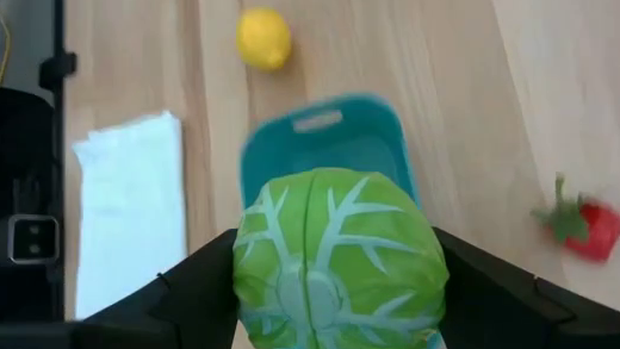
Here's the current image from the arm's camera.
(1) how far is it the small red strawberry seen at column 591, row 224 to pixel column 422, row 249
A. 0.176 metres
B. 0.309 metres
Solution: A
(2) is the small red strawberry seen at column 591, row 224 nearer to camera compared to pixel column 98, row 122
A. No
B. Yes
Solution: B
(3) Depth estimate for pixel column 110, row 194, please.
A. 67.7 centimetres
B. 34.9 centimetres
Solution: B
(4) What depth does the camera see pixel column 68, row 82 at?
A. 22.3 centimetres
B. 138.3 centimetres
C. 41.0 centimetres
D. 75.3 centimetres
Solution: C
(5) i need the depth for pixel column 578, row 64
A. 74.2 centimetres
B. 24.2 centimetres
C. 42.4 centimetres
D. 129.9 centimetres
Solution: B
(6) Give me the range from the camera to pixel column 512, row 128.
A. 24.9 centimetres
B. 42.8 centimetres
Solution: A
